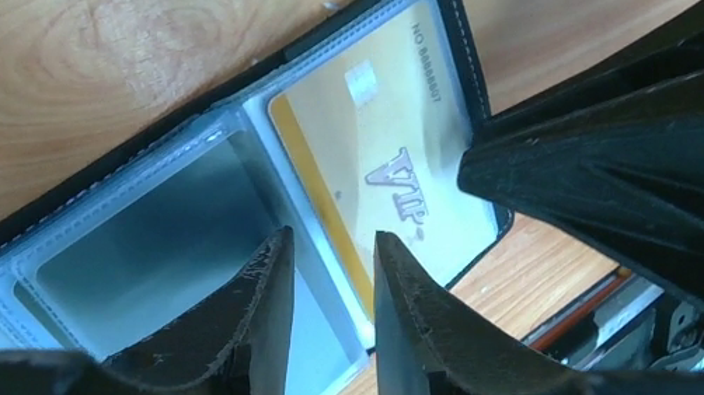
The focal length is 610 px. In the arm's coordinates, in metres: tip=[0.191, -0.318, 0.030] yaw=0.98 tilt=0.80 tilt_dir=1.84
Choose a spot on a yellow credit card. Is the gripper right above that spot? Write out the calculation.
Yellow credit card: pixel (370, 118)
Spot straight below the gripper: (308, 228)
Error right in the image ≈ 0.019 m
Error up in the image ≈ 0.027 m
Image right, in the arm's axes = (cos(yaw), sin(yaw)) = (cos(0.98), sin(0.98)) = (0.557, 0.830)
Image up, in the arm's axes = (-sin(yaw), cos(yaw)) = (-0.830, 0.557)
Move = error right × image right + error up × image up = 0.019 × (0.557, 0.830) + 0.027 × (-0.830, 0.557) = (-0.012, 0.031) m
Target = tip + move = (0.191, -0.318) + (-0.012, 0.031) = (0.179, -0.287) m
Distance to move = √((-0.012)² + 0.031²) = 0.033 m
Lined up (within 0.02 m)? 0.033 ≥ 0.02, so no
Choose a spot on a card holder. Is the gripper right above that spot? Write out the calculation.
Card holder: pixel (317, 150)
Spot straight below the gripper: (308, 228)
Error right in the image ≈ 0.003 m
Error up in the image ≈ 0.021 m
Image right, in the arm's axes = (cos(yaw), sin(yaw)) = (cos(0.98), sin(0.98)) = (0.557, 0.830)
Image up, in the arm's axes = (-sin(yaw), cos(yaw)) = (-0.830, 0.557)
Move = error right × image right + error up × image up = 0.003 × (0.557, 0.830) + 0.021 × (-0.830, 0.557) = (-0.016, 0.014) m
Target = tip + move = (0.191, -0.318) + (-0.016, 0.014) = (0.175, -0.304) m
Distance to move = √((-0.016)² + 0.014²) = 0.021 m
Lined up (within 0.02 m)? 0.021 ≥ 0.02, so no
